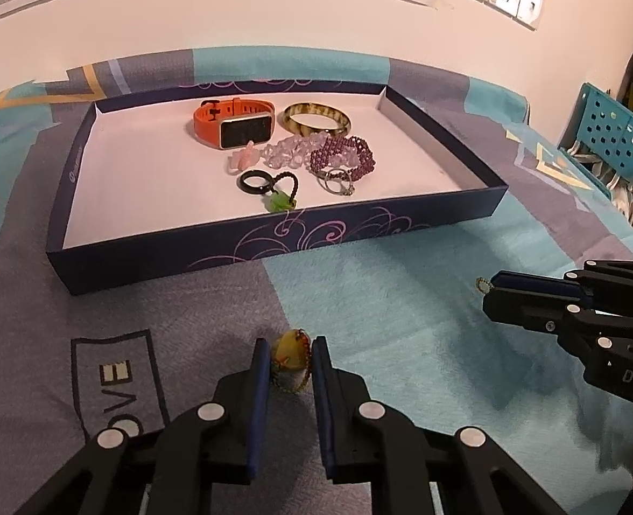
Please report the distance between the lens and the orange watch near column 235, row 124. 0.220 meters
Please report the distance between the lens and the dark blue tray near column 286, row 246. 0.171 meters
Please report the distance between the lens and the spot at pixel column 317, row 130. 0.257 meters
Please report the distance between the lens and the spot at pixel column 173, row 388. 0.118 meters
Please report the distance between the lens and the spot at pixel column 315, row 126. 0.279 meters
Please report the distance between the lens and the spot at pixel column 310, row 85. 0.294 meters
